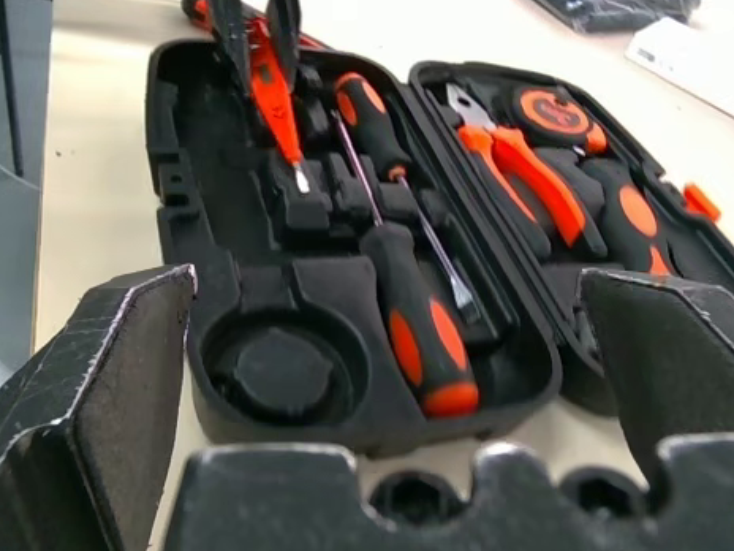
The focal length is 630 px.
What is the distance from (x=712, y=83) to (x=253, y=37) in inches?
17.14

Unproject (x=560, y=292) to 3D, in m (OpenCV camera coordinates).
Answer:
(0.083, 0.007, 0.269)

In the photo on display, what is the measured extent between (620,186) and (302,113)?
17.5 centimetres

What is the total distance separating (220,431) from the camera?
19.4 centimetres

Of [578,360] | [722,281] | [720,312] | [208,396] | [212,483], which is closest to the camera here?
[212,483]

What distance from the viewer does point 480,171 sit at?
311 mm

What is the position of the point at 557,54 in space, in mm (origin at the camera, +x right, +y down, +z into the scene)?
(167, -194, 548)

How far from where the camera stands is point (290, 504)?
49 mm

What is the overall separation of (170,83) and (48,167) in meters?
0.074

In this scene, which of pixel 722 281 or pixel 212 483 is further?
pixel 722 281

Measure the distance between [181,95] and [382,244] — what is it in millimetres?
137

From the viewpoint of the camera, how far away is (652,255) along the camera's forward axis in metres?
0.304

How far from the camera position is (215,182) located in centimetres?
27.6

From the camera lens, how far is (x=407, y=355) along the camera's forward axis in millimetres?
224

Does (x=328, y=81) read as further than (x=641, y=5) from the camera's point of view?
No

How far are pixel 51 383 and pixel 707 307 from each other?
0.072 m

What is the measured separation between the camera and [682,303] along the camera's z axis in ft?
0.246

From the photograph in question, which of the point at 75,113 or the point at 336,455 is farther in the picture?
the point at 75,113

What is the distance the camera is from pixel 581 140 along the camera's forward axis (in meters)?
0.371

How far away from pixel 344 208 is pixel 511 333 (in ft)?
0.285

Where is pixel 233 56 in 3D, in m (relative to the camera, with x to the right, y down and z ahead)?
(-0.064, -0.106, 0.299)

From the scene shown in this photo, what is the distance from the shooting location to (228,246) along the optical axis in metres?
0.250

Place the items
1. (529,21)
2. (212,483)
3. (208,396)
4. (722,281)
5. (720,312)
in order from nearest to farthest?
(212,483) < (720,312) < (208,396) < (722,281) < (529,21)
